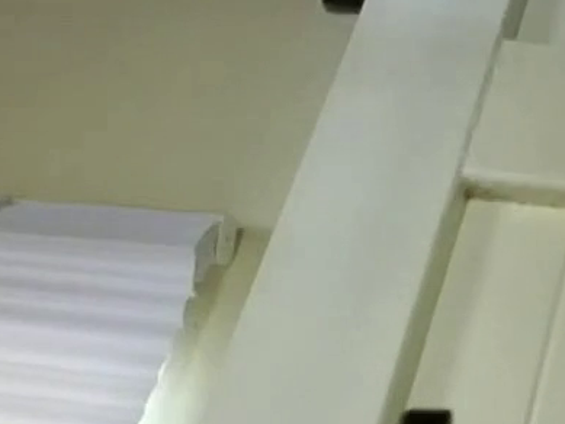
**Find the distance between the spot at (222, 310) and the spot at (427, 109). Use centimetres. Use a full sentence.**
As the crow flies, the spot at (222, 310) to the spot at (427, 109) is 19.5 cm.

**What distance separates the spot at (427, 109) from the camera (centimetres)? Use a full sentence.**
In this image, the depth of the spot at (427, 109) is roughly 60.5 cm.

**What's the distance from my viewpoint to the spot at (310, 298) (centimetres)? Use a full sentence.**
In camera coordinates, the spot at (310, 298) has a depth of 54.7 cm.

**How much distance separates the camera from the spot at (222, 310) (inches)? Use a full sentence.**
From the viewpoint of this photo, the spot at (222, 310) is 27.7 in away.

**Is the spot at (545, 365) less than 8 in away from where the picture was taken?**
No

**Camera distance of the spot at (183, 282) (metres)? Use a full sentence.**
Relative to the camera, the spot at (183, 282) sits at a depth of 0.710 m.

